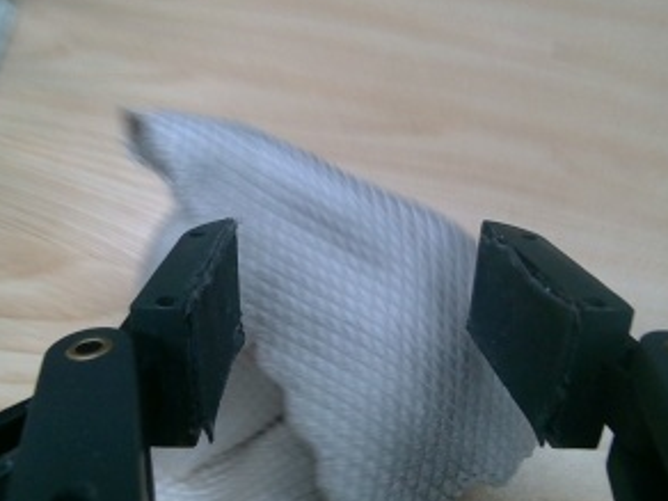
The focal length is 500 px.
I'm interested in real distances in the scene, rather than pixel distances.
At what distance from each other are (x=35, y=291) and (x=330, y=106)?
0.435 feet

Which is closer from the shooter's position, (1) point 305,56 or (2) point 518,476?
(2) point 518,476

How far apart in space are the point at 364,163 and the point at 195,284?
0.417ft

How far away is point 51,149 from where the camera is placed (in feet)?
0.65

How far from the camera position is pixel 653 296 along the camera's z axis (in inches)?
6.51

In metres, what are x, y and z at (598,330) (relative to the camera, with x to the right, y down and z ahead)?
(0.037, 0.011, 0.072)

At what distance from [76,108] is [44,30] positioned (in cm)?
6.2

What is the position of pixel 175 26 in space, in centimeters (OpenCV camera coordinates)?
(-7.7, -10.9, 23.6)

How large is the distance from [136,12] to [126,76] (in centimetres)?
4.6

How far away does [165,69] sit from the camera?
0.724 feet

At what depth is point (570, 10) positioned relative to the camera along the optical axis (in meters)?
0.24

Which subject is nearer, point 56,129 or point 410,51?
point 56,129

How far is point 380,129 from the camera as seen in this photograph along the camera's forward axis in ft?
0.66

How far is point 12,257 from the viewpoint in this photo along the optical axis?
0.571 feet

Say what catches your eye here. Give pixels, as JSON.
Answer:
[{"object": "white cloth", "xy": [371, 346]}]

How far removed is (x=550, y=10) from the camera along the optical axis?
0.778 feet

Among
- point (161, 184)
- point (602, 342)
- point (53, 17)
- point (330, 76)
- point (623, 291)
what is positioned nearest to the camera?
point (602, 342)

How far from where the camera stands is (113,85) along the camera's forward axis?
0.22 meters
